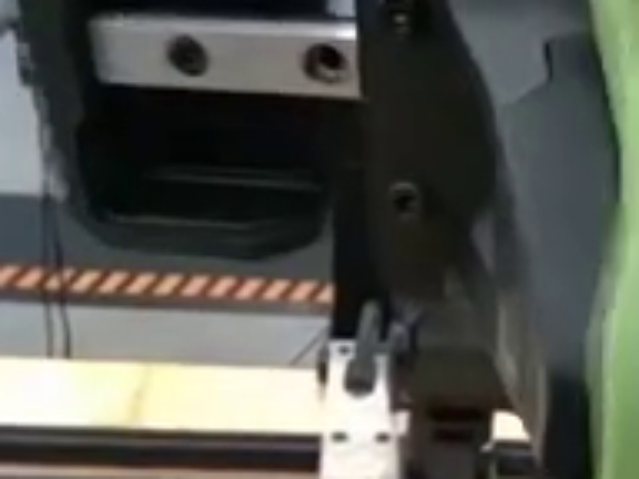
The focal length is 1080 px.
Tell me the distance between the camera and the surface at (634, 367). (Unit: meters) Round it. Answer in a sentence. It's 0.08 meters away.
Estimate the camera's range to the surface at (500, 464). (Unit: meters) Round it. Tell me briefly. 0.72 meters, roughly.
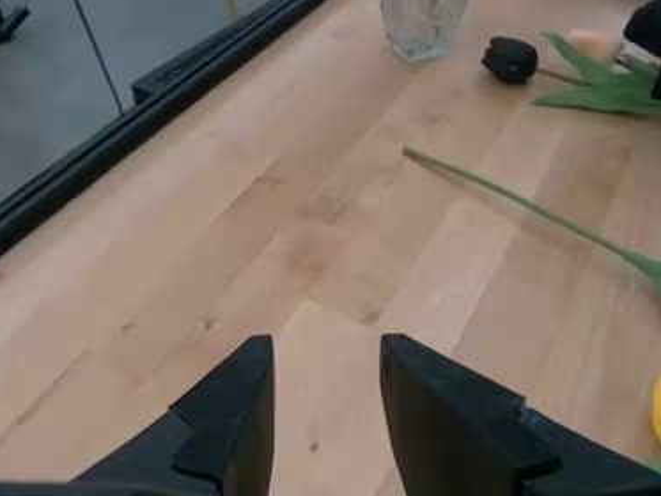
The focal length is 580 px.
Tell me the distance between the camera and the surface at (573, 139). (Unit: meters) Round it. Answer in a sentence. It's 0.48 meters away.
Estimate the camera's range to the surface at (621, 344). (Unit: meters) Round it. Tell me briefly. 0.34 meters, roughly.
